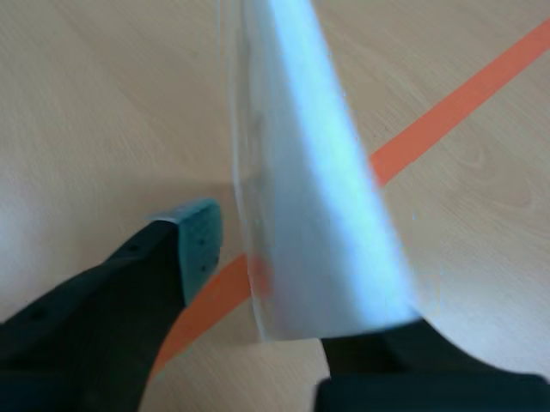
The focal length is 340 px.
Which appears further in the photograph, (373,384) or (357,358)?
(357,358)

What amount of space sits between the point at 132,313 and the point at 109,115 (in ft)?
0.576

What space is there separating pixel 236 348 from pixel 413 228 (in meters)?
0.119

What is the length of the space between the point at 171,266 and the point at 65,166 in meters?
0.142

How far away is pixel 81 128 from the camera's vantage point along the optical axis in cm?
21.5

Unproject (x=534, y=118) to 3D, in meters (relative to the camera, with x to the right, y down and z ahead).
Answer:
(0.182, -0.062, 0.237)

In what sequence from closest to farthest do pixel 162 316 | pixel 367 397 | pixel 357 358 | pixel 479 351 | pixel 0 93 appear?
pixel 367 397
pixel 357 358
pixel 162 316
pixel 479 351
pixel 0 93

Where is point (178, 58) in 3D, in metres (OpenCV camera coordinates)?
(-0.075, -0.107, 0.244)

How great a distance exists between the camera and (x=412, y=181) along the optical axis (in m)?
0.210

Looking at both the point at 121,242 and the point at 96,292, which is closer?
the point at 96,292

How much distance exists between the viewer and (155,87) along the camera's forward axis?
23.2 centimetres

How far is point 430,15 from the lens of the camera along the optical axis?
279 mm

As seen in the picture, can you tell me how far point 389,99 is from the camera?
0.237 meters

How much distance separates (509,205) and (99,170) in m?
0.253

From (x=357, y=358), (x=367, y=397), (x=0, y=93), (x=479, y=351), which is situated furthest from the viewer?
(x=0, y=93)

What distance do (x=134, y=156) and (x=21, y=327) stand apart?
6.31 inches

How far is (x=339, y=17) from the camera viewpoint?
0.891ft

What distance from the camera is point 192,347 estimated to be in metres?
0.165

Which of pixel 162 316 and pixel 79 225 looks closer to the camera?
pixel 162 316

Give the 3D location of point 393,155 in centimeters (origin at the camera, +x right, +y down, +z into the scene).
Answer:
(7.3, -3.2, 21.8)

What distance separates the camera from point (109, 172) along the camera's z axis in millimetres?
203

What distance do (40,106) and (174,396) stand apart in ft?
0.659

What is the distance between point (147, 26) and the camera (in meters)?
0.257
